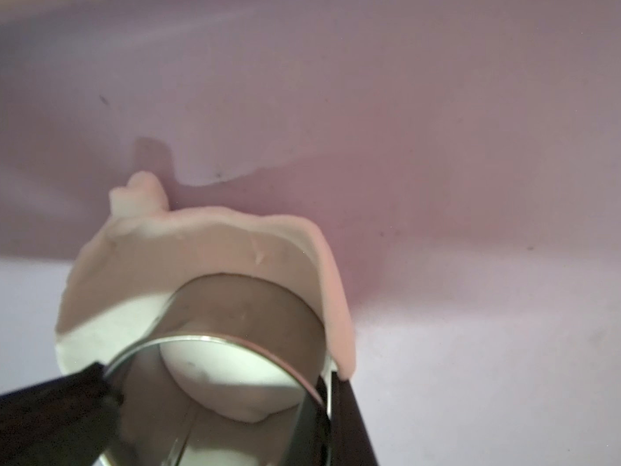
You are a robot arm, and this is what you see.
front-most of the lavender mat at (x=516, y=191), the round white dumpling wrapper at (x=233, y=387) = lavender mat
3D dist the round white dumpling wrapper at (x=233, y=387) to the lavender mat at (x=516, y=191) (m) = 0.12
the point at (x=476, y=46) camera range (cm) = 7
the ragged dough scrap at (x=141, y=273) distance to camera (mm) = 100
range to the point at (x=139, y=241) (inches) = 4
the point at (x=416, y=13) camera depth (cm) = 7
